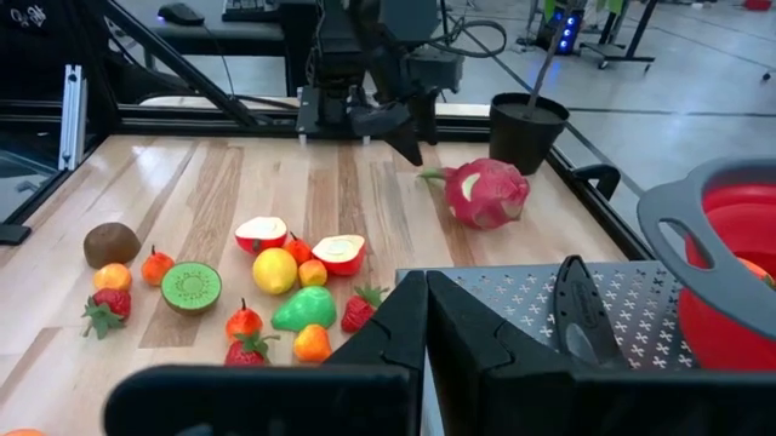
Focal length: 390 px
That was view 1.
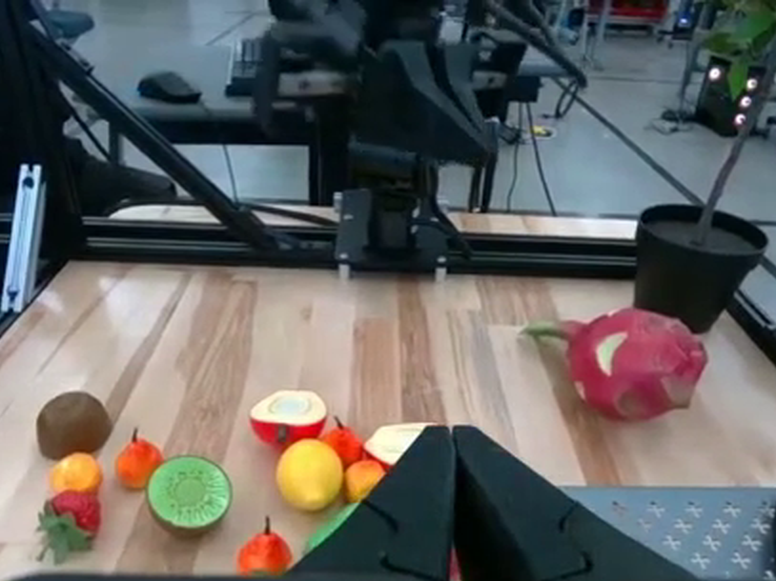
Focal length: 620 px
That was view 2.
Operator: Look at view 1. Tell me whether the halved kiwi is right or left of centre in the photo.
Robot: left
